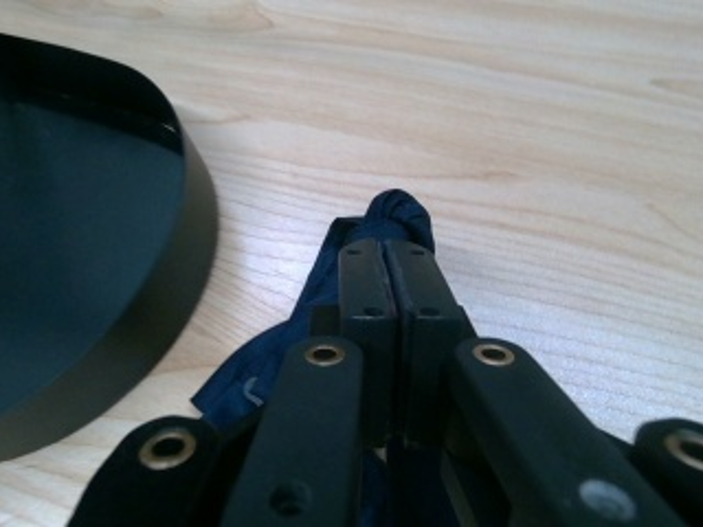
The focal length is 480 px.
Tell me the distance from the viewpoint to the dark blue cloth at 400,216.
16.0 centimetres
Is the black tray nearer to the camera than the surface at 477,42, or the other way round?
the black tray
